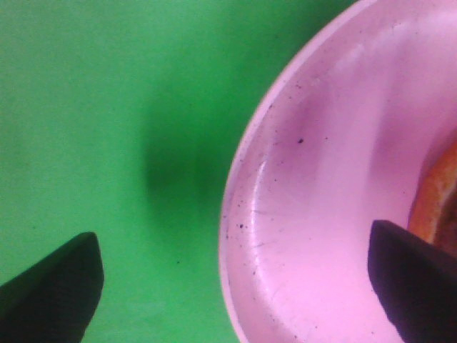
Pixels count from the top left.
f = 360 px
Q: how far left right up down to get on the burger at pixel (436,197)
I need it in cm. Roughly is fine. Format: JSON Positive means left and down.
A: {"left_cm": -9, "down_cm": 0}
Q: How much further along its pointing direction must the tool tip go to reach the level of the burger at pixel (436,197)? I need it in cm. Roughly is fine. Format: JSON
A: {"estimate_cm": 3}
